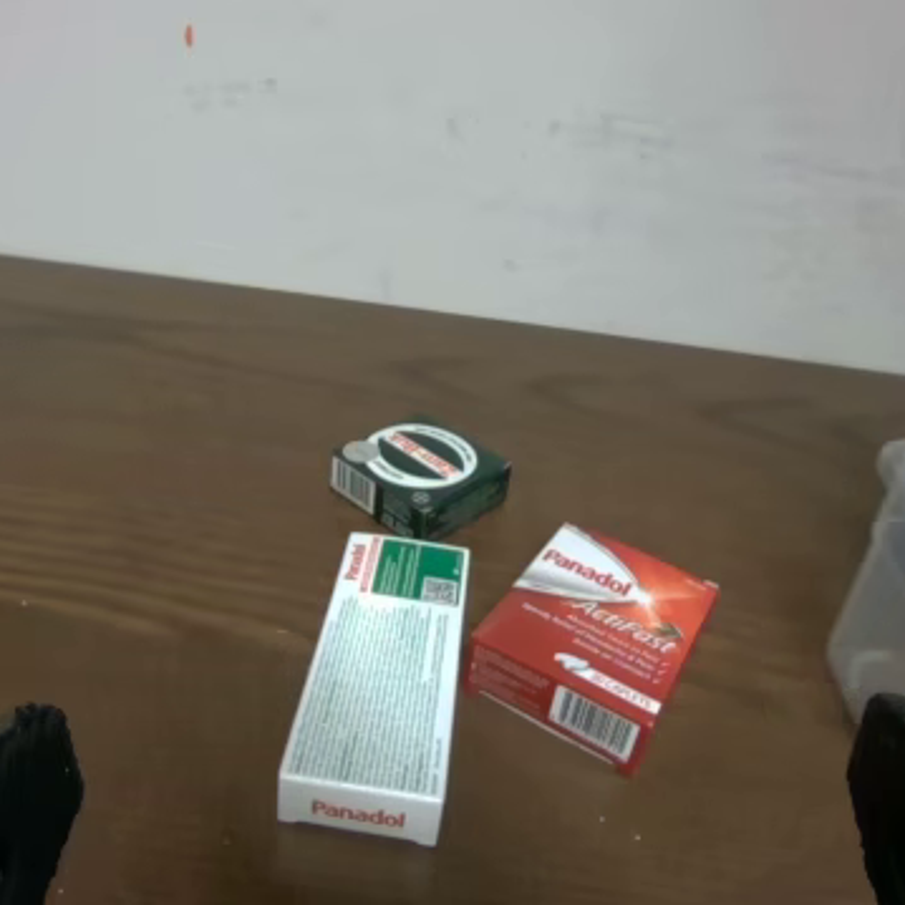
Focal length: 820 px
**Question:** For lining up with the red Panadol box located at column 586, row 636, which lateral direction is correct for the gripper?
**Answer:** right

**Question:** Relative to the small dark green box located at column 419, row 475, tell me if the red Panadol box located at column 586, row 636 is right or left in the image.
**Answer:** right

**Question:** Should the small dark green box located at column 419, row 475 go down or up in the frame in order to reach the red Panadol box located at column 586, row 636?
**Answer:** down

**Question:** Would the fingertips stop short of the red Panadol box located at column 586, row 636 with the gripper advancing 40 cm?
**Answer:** no

